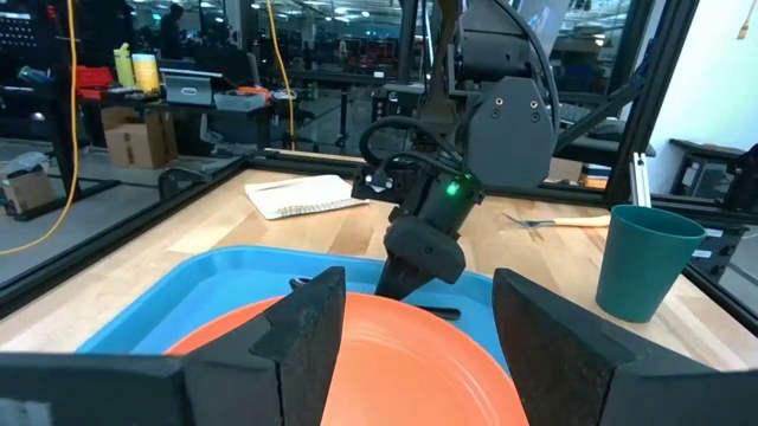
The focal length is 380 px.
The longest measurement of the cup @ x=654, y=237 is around 12.5 cm.
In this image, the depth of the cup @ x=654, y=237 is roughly 37.0 cm.
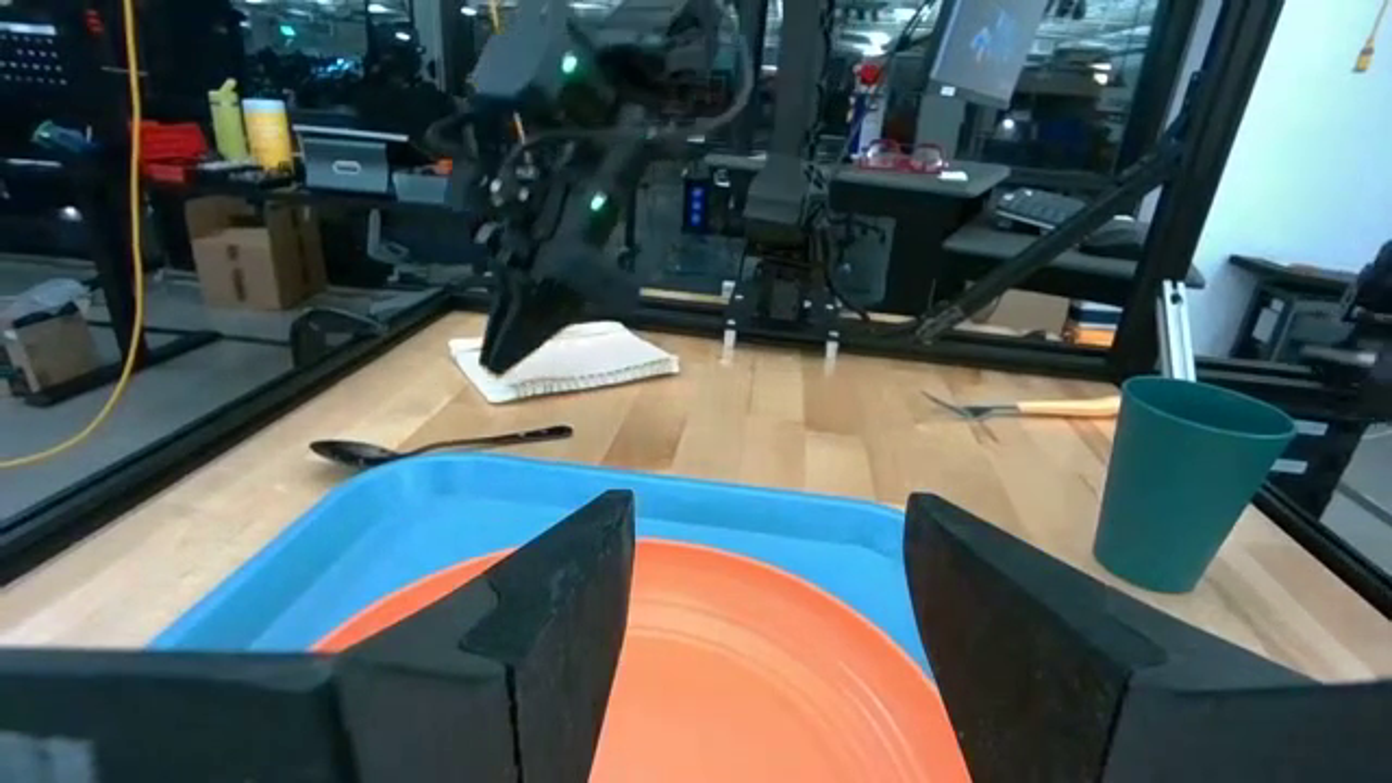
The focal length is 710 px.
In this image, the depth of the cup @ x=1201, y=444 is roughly 37.1 cm.
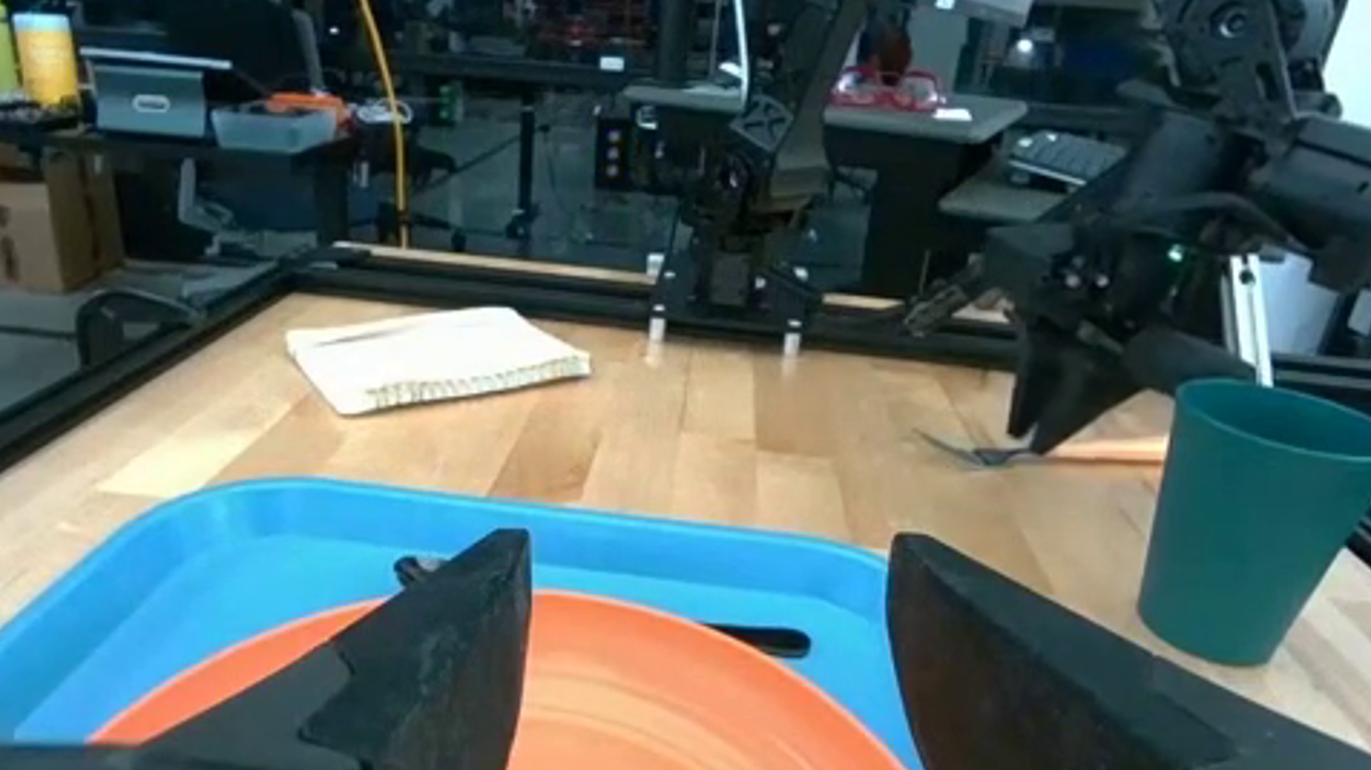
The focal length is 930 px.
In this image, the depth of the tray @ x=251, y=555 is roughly 41.9 cm.
